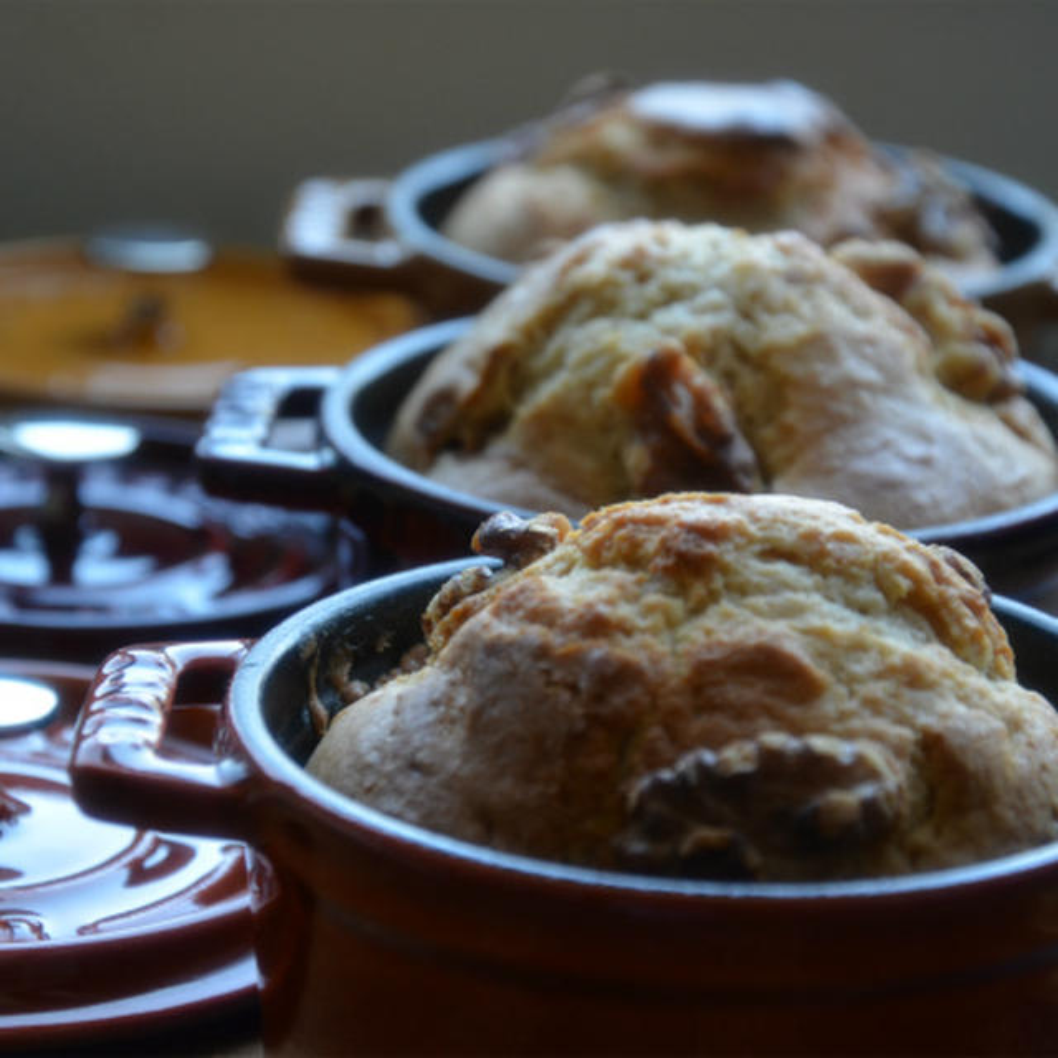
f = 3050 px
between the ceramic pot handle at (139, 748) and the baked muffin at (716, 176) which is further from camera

baked muffin

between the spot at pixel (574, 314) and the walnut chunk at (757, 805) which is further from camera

spot at pixel (574, 314)

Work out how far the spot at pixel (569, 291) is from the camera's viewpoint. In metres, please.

0.442

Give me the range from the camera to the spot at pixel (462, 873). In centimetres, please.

28.3

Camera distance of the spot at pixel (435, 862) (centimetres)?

28.5

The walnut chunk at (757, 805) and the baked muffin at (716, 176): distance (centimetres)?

28.7

